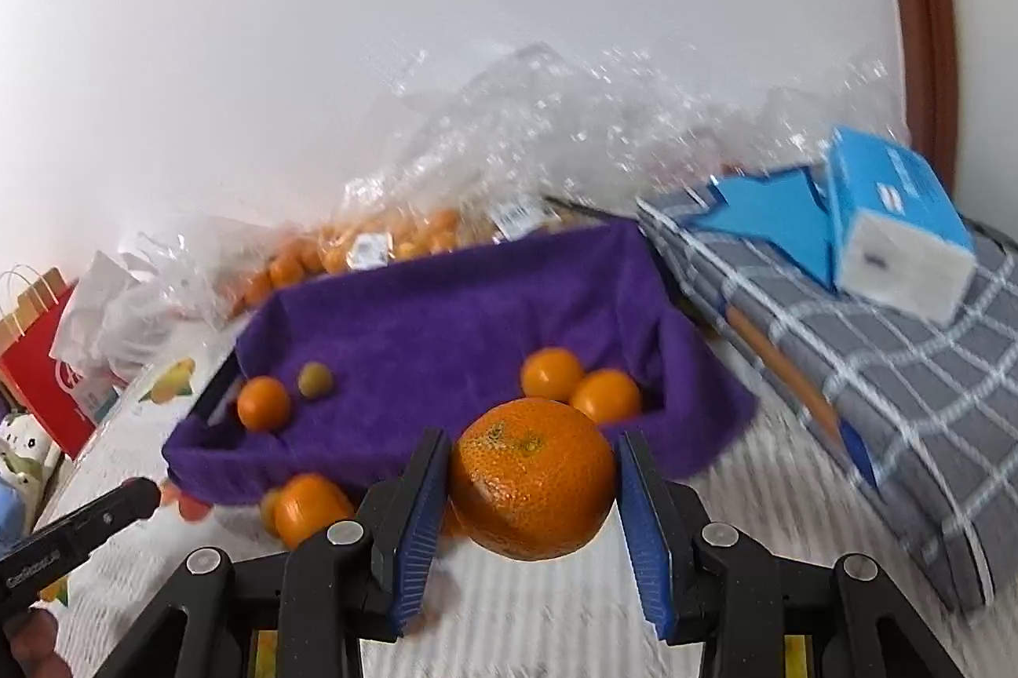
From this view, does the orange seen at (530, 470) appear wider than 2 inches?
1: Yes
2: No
2
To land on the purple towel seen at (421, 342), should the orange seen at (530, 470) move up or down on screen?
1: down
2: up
2
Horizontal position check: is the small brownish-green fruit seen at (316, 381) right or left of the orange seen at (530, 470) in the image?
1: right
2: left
2
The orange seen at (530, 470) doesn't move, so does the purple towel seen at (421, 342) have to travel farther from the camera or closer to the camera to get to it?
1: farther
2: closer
2
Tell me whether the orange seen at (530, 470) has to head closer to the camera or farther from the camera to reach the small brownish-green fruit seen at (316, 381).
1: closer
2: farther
2
